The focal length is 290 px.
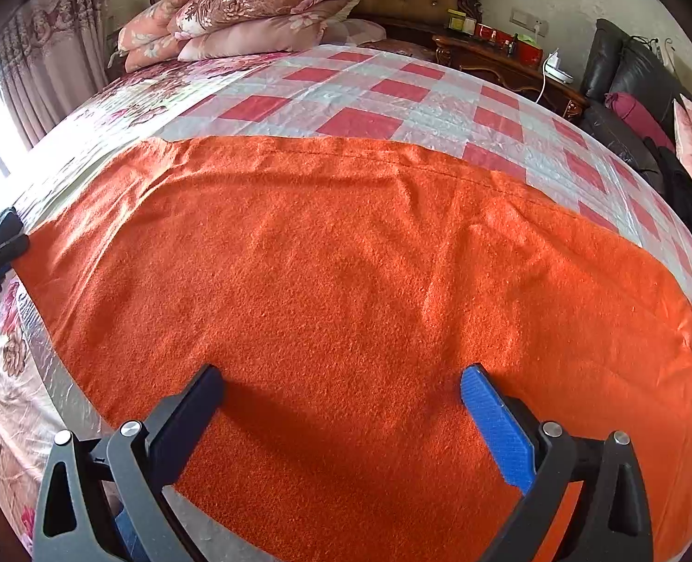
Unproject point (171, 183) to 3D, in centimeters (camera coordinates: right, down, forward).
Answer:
(-12.1, -6.9, 16.4)

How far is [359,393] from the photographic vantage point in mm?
106

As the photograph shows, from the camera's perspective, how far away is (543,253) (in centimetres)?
13.1

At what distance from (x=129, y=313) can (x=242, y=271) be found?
69 mm

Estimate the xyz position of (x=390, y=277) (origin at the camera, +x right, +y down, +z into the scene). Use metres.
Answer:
(0.020, -0.001, 0.130)

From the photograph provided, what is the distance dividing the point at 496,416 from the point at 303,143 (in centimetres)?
18.7

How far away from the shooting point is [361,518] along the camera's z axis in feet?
0.259

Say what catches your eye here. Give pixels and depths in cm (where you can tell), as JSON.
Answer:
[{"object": "black leather chair", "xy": [628, 84]}, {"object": "bedside table", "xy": [493, 65], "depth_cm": 64.4}, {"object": "orange fleece pants", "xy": [341, 279], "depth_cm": 13.0}, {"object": "red-and-white checked plastic sheet", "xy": [360, 90], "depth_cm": 25.8}]

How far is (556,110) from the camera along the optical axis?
0.655m

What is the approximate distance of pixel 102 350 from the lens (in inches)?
4.25

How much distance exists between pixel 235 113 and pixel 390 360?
26.5cm

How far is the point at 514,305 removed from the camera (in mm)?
119

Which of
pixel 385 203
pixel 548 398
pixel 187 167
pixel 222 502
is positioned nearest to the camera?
pixel 222 502

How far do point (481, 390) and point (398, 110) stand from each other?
0.245m

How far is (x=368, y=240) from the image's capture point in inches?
5.43

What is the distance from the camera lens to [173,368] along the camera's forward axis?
10.9cm

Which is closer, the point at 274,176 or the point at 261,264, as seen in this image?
the point at 261,264

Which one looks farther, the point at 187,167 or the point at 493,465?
the point at 187,167
